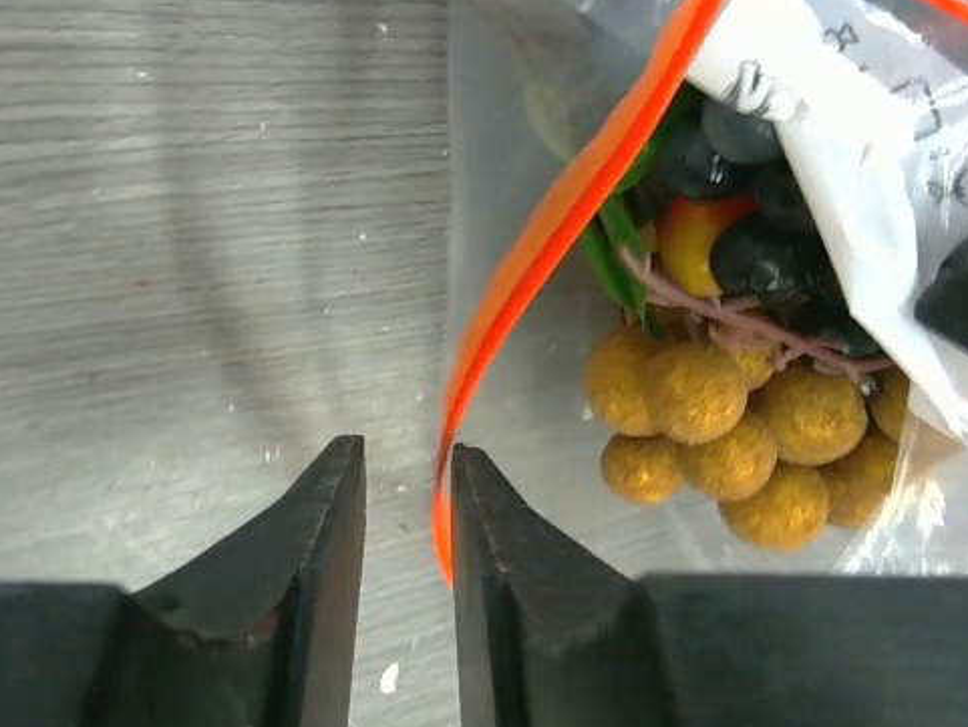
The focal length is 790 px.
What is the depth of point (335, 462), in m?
0.131
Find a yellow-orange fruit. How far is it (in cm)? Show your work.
Pixel: (640, 466)
Endpoints: (600, 468), (680, 472)
Size in the image = sqrt((680 - 600)^2 + (472 - 468)^2) = 80 px
Physical size ≈ 2.1 cm
Distance = focal length * physical size / size in the image = 790 * 2.1 / 80 = 20.7 cm
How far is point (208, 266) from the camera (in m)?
0.194
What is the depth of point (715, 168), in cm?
14.7
